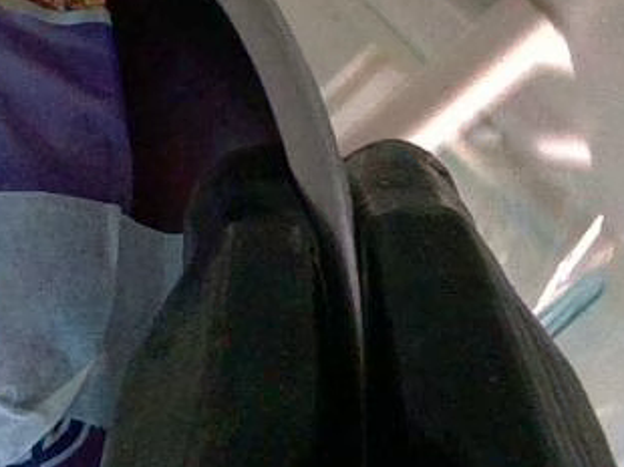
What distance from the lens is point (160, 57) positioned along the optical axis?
11.1 cm

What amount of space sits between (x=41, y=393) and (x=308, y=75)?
4.7 cm

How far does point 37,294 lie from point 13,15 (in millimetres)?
44

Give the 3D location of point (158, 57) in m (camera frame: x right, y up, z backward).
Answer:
(-0.022, 0.025, -0.112)

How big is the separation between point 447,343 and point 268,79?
0.035 metres

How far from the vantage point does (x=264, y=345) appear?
0.208 ft

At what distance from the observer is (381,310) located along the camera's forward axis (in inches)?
2.78

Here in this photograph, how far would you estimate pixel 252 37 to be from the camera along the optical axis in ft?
0.289

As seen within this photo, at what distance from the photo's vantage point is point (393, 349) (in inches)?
2.62

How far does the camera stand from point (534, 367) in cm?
6.5

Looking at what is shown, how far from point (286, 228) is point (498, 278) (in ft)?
0.060

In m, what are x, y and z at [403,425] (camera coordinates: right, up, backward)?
(0.007, -0.014, -0.064)

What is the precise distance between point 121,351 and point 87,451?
0.037 ft

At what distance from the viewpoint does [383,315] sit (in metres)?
0.070

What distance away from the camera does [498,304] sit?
0.067 meters

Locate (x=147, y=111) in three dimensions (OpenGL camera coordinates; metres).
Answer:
(-0.023, 0.017, -0.110)

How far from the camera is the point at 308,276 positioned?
6.9cm
